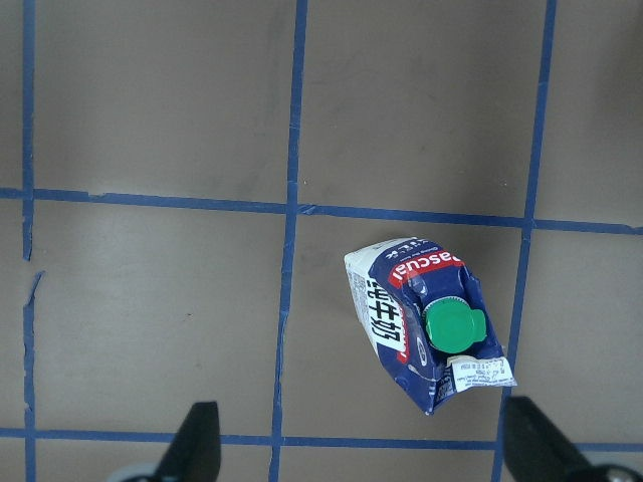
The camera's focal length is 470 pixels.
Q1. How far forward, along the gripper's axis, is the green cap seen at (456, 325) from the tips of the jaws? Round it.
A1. approximately 11 centimeters

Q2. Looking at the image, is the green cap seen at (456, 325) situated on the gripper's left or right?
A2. right

